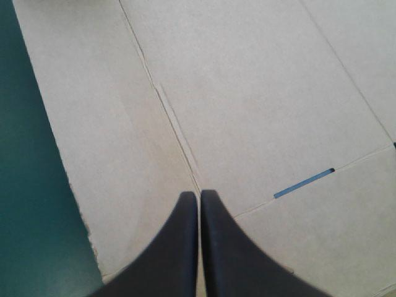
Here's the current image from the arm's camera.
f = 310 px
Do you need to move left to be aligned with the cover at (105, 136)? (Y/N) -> Y
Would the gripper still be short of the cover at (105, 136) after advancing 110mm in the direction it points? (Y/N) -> Y
